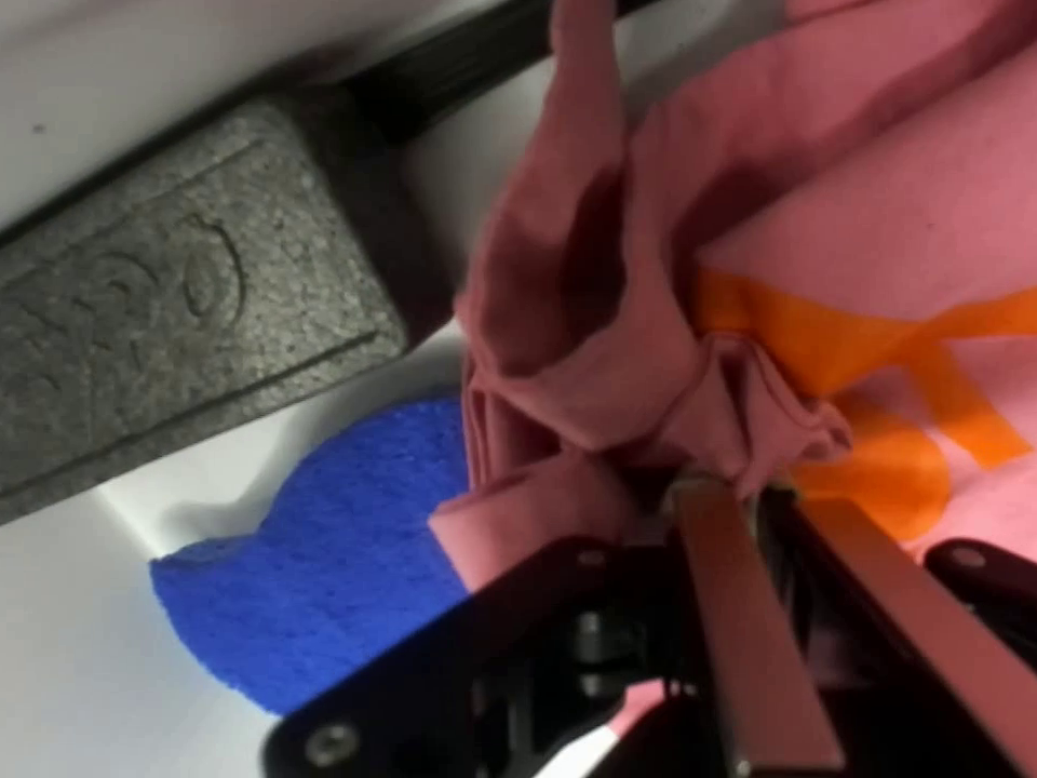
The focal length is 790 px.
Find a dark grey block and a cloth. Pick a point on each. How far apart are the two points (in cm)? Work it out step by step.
Dark grey block: at (233, 279), depth ~ 14.4 cm
Cloth: at (915, 236), depth ~ 13.9 cm
Difference in the image plane ~ 12.2 cm
Depth difference = 14.4 - 13.9 = 0.5 cm
Straight-line distance = sqrt(difference in the image plane**2 + depth difference**2) = sqrt(12.2**2 + 0.5**2) = 12.2 cm
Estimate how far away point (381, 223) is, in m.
0.147
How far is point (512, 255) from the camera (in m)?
0.134
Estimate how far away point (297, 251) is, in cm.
13.9
